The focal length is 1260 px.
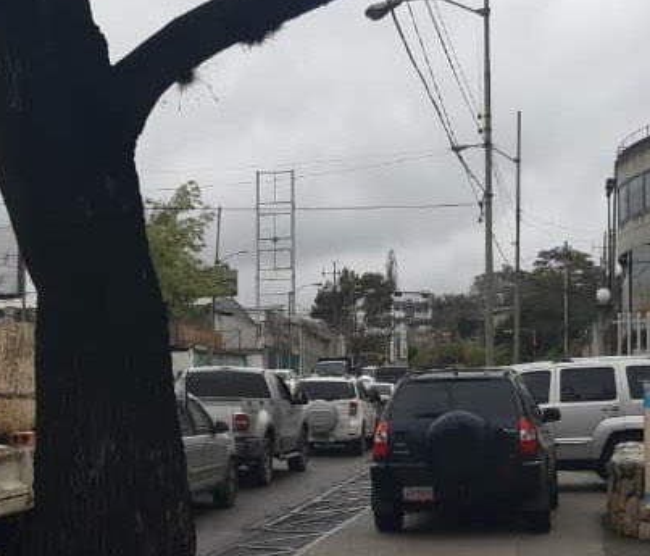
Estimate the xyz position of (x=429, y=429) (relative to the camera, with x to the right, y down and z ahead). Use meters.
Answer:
(1.07, 1.55, 12.81)

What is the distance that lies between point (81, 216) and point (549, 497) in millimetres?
9914

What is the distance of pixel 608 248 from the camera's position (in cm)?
5852

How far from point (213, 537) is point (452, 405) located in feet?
9.99

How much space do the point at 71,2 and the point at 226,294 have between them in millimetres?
50182

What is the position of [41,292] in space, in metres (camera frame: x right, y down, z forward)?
(-1.00, 0.05, 4.45)

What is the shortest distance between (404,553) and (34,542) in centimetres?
798

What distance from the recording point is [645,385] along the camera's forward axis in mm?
12669

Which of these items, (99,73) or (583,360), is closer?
(99,73)

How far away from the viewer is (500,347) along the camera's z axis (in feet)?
239

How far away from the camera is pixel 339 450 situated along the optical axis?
2790 cm

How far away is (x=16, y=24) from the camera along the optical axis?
446 centimetres

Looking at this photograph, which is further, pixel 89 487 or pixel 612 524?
pixel 612 524

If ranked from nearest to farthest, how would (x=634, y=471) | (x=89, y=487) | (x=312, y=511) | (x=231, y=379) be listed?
(x=89, y=487) → (x=634, y=471) → (x=312, y=511) → (x=231, y=379)

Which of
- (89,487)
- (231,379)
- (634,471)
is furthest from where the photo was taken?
(231,379)

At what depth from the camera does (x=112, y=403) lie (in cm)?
432

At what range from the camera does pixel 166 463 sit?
14.4 ft

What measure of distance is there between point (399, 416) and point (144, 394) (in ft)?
29.7

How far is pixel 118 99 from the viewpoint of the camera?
14.9 feet

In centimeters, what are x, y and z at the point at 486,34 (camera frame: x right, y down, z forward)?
(425, -641, 3344)

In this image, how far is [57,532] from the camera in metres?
4.30

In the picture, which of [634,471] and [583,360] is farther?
[583,360]

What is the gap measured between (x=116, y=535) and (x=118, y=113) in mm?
1498
